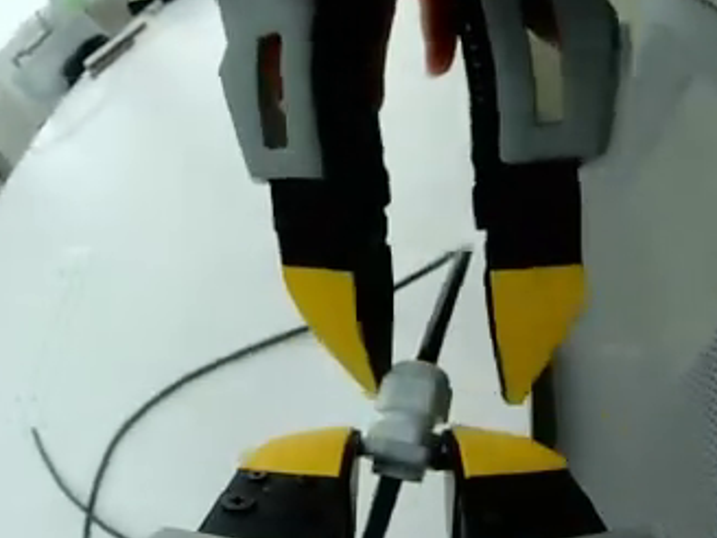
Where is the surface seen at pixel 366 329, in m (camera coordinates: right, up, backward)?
(0.002, -0.016, -0.118)

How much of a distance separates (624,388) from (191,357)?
369 millimetres

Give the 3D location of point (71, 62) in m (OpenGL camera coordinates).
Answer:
(-0.958, 0.634, -1.182)

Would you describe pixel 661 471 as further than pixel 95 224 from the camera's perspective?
No

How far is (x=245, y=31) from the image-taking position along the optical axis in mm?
91

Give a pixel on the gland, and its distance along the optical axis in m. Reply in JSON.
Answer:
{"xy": [409, 418], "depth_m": 0.115}

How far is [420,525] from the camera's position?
27.4cm

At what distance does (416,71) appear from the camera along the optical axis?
1.754ft

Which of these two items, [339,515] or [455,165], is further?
[455,165]

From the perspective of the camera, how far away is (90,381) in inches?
17.77

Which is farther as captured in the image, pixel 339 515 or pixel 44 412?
pixel 44 412

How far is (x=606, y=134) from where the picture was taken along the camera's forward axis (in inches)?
3.01

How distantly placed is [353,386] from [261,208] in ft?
0.769

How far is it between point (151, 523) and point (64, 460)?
0.516 ft

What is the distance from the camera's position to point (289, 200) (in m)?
0.107

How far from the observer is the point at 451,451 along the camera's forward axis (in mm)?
103

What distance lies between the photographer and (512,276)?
0.309 feet

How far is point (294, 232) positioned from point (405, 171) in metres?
0.353
